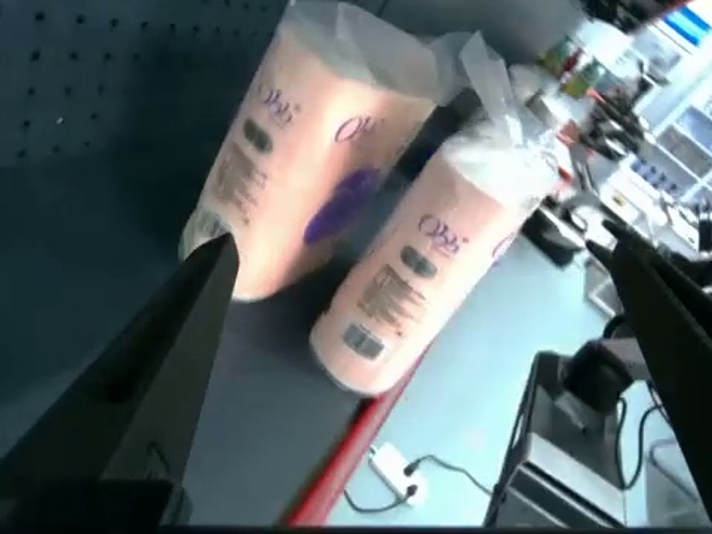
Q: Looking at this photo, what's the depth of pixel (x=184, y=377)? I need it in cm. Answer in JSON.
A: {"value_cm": 9.7}
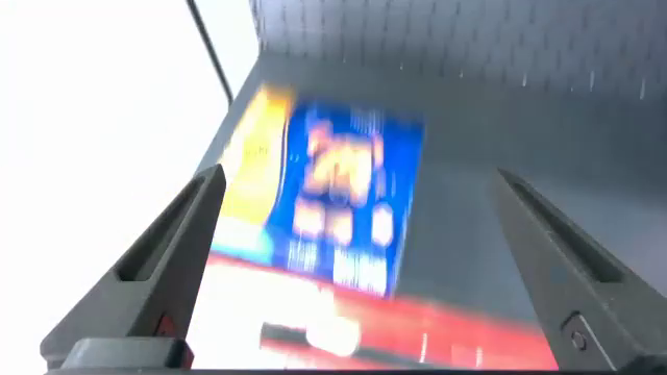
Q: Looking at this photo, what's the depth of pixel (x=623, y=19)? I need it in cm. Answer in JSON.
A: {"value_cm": 35.5}
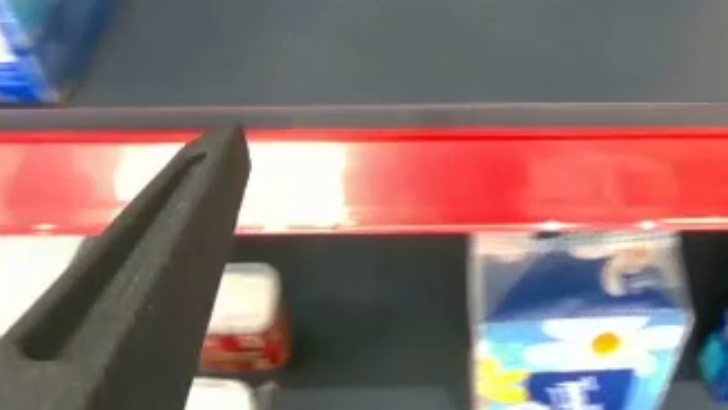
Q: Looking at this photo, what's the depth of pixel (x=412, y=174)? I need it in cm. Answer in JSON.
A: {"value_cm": 26.2}
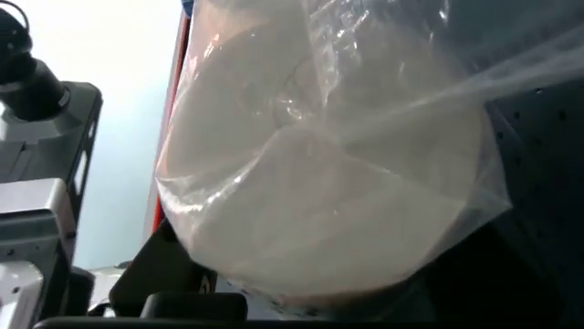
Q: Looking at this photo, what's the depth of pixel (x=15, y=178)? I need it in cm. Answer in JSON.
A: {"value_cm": 42.4}
